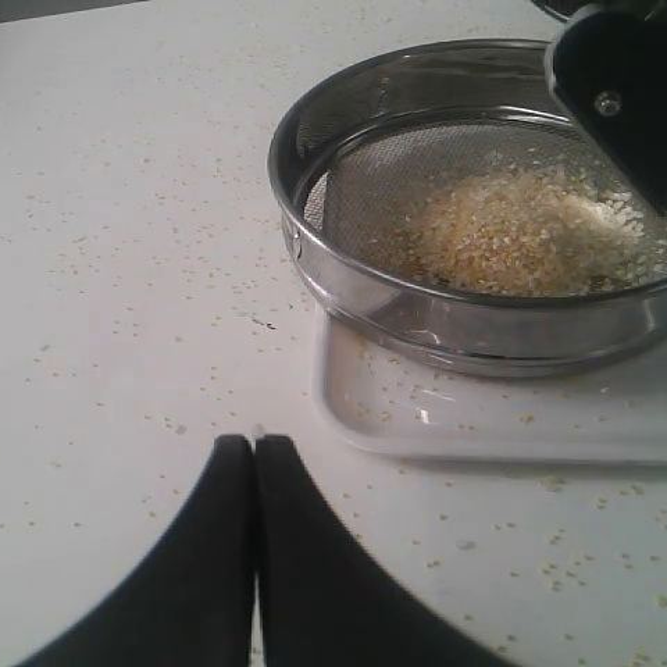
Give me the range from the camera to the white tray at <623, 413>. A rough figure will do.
Approximately 10 inches

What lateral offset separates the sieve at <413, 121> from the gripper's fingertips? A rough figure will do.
Right: 4 inches

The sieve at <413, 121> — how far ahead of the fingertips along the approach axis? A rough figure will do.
Approximately 12 inches

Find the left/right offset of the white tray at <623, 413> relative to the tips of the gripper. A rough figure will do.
Right: 6 inches

